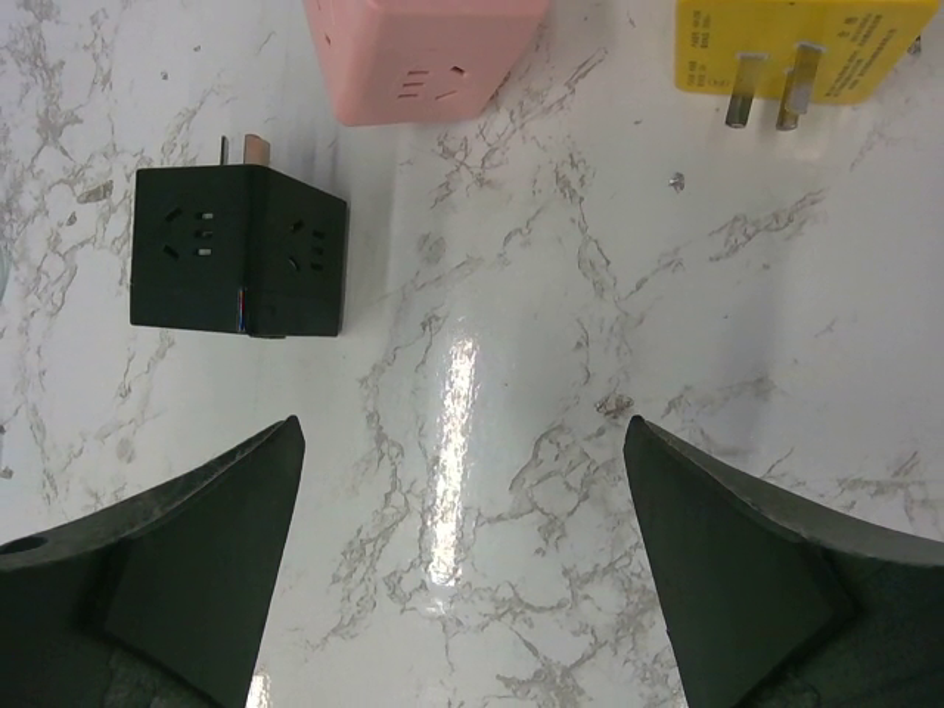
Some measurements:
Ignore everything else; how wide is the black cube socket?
Around 3.1 in
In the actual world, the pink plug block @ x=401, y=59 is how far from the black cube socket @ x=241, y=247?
Around 3.2 in
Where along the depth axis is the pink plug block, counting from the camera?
Around 6.9 in
